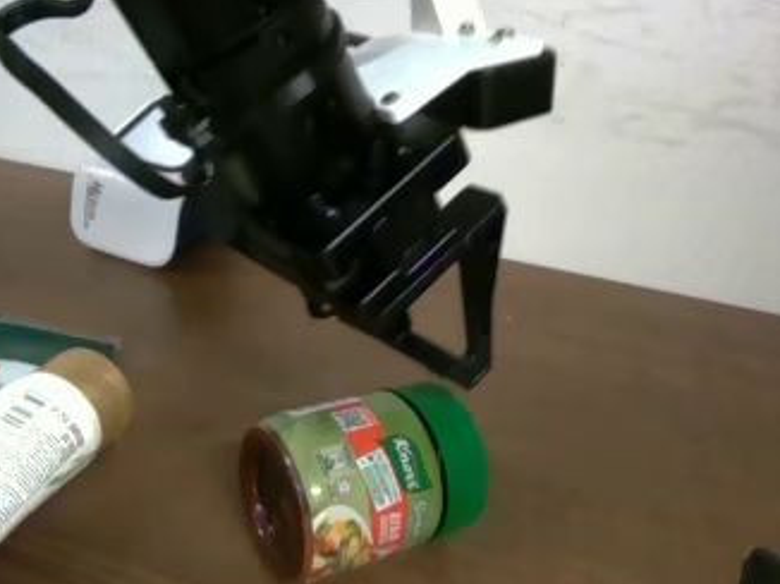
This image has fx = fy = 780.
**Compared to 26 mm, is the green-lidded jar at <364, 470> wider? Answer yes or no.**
yes

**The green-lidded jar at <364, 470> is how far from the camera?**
29.4 cm

